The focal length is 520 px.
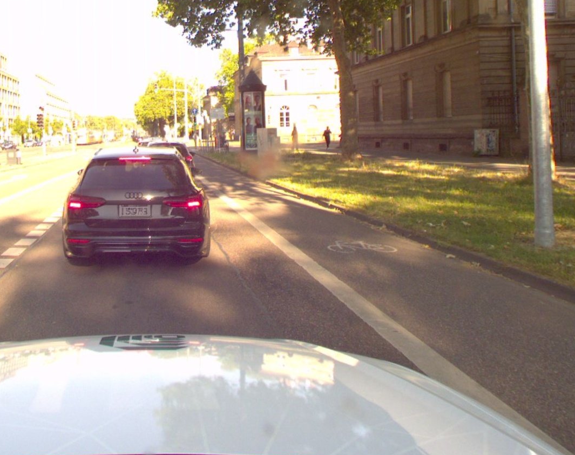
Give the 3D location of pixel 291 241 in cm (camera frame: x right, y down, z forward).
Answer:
(-2, 18, 803)

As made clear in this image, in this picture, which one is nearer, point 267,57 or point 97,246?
point 97,246

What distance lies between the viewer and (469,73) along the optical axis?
974 inches

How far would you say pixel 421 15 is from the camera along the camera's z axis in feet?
91.1

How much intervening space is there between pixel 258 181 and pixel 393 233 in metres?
10.1

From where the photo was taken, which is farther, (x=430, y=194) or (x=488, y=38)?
(x=488, y=38)

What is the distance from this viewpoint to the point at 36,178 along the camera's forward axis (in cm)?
1796

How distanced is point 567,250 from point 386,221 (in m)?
2.93

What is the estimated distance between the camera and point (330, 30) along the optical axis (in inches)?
950

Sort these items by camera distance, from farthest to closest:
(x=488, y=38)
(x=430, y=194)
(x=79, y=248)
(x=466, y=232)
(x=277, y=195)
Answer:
(x=488, y=38) > (x=277, y=195) > (x=430, y=194) > (x=466, y=232) > (x=79, y=248)

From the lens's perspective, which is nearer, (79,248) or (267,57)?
(79,248)

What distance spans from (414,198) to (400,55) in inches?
816

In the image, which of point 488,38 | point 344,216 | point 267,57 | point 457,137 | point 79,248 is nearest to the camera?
point 79,248

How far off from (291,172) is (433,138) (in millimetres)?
10906

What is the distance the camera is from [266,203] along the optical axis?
12368 mm

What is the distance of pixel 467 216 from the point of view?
9.12 meters

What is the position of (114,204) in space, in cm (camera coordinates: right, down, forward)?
(-197, -22, 578)

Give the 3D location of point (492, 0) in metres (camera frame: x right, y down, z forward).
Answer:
(8.10, -9.35, 23.67)

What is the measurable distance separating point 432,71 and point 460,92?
2.53 meters

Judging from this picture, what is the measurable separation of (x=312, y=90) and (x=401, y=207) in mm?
57943

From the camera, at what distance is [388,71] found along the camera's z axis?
31.7 meters

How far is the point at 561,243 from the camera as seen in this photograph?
732 centimetres

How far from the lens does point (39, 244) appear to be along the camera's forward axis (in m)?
7.16
